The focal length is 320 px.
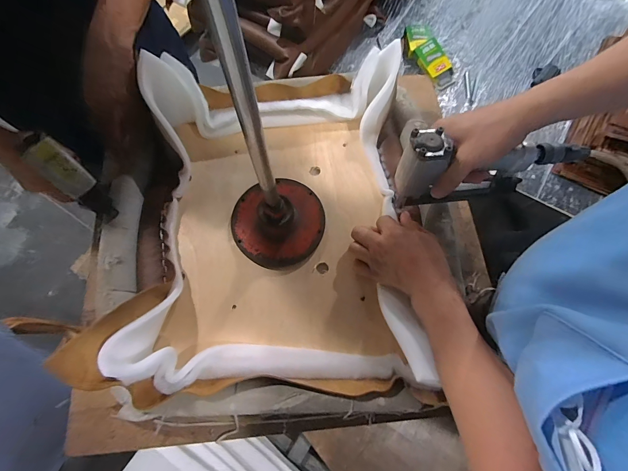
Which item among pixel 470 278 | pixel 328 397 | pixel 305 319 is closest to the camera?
pixel 328 397

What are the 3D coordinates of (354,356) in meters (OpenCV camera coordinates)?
(0.056, 0.170, 0.457)

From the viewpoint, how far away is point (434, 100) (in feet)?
2.203

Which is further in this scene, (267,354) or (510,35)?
(510,35)

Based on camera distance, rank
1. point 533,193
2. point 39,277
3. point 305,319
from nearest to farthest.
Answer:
point 305,319
point 533,193
point 39,277

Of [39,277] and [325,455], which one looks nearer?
[325,455]

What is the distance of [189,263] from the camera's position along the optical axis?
1.653ft

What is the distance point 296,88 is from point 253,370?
46.6 cm

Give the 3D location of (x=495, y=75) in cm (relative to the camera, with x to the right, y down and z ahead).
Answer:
(58.3, -51.4, 103.9)

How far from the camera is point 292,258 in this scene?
1.622ft

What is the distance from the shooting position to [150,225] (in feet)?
1.716

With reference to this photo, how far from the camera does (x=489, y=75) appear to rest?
1.041 m

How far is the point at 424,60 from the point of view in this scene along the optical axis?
100.8 centimetres

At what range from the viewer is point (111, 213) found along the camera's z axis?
48.8cm

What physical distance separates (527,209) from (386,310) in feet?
2.361

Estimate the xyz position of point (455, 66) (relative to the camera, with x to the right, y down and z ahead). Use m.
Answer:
(0.461, -0.551, 1.054)

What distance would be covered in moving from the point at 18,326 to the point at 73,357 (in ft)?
2.943

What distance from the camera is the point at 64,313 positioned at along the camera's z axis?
1473mm

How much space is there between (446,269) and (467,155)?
0.141m

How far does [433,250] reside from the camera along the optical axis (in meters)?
0.427

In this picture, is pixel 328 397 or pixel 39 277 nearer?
pixel 328 397

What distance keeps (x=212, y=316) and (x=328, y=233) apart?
0.214 meters

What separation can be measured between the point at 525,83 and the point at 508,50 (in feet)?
0.444
